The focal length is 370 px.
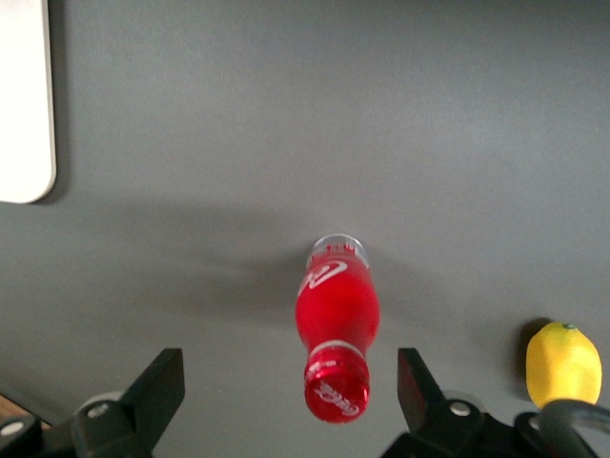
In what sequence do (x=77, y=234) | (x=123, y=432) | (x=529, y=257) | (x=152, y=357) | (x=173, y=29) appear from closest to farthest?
1. (x=123, y=432)
2. (x=173, y=29)
3. (x=529, y=257)
4. (x=77, y=234)
5. (x=152, y=357)

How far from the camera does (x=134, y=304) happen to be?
0.352m

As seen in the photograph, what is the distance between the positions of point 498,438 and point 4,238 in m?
0.425

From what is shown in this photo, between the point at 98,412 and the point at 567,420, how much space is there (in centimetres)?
14.1

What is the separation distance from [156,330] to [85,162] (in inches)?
6.66

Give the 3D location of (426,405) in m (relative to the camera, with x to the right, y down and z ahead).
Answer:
(0.033, 0.049, 0.102)

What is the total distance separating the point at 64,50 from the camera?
1.005ft

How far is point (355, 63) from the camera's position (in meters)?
0.294

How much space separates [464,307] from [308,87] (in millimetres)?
236

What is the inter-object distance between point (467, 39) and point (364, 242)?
0.181 m

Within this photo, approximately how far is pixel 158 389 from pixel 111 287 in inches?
10.67

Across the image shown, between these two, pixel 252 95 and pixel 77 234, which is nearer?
pixel 252 95

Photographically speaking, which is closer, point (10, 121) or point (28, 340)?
point (10, 121)

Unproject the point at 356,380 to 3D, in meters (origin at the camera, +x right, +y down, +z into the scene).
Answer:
(0.019, 0.061, 0.147)

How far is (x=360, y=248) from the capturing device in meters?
0.312

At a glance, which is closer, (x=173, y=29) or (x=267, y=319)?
(x=173, y=29)

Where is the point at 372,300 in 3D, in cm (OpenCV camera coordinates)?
(3.6, 4.1, 21.4)

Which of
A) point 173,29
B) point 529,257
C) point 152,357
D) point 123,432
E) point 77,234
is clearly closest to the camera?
point 123,432

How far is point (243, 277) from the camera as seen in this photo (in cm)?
33.8

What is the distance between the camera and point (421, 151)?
0.305 m

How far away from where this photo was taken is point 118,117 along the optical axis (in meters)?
0.315

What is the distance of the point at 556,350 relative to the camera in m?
0.295

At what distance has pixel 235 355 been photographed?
0.356m
